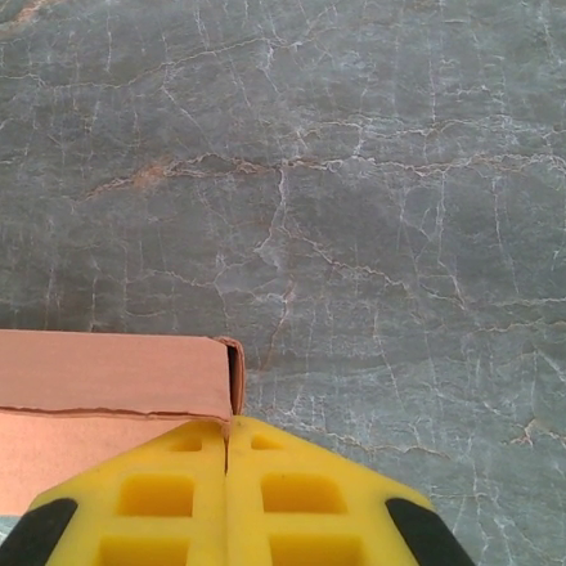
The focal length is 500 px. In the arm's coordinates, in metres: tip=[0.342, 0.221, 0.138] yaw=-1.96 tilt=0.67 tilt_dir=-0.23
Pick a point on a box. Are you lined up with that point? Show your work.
Box: pixel (5, 444)
Going straight down, the gripper lands at: (265, 394)
Gap right in the image ≈ -0.045 m
Gap up in the image ≈ -0.002 m
Image right, in the arm's axes = (cos(yaw), sin(yaw)) = (cos(-1.96), sin(-1.96)) = (-0.379, -0.925)
Image up, in the arm's axes = (-sin(yaw), cos(yaw)) = (0.925, -0.379)
Move = gap right × image right + gap up × image up = -0.045 × (-0.379, -0.925) + (-0.002) × (0.925, -0.379) = (0.015, 0.042) m
Goal = tip + move = (0.342, 0.221) + (0.015, 0.042) = (0.357, 0.263) m
Length of the move = √(0.015² + 0.042²) = 0.045 m
Lined up (within 0.02 m)? 0.045 ≥ 0.02, so no
